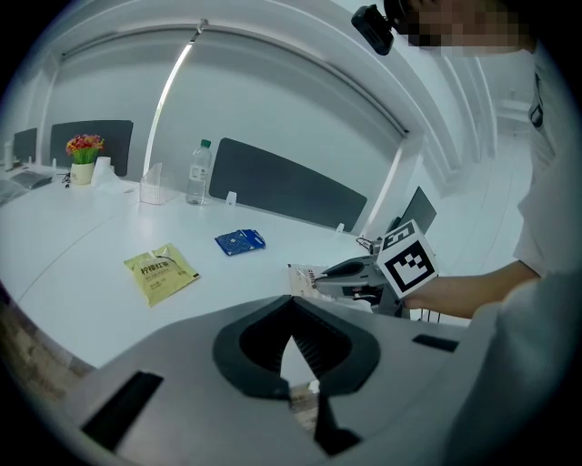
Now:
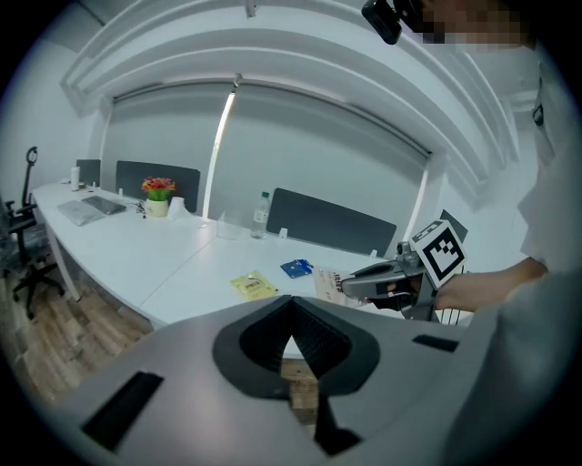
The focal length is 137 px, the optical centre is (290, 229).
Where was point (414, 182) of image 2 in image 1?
[386, 158]
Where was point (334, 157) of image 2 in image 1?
[302, 116]
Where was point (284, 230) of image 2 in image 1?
[232, 195]
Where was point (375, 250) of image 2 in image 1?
[342, 224]
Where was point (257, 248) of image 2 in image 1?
[191, 217]
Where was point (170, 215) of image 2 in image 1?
[93, 180]
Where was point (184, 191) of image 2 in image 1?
[112, 149]
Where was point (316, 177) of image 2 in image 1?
[279, 137]
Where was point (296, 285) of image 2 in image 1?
[234, 267]
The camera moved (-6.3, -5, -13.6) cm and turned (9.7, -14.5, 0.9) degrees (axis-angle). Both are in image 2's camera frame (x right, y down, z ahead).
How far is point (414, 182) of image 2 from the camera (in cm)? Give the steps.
In image 1: (386, 158)
Lens distortion: too large to triangulate
Estimated depth ≈ 95.1 cm
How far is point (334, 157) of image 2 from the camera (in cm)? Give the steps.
In image 1: (302, 116)
Lens distortion: too large to triangulate
Estimated depth ≈ 89.2 cm
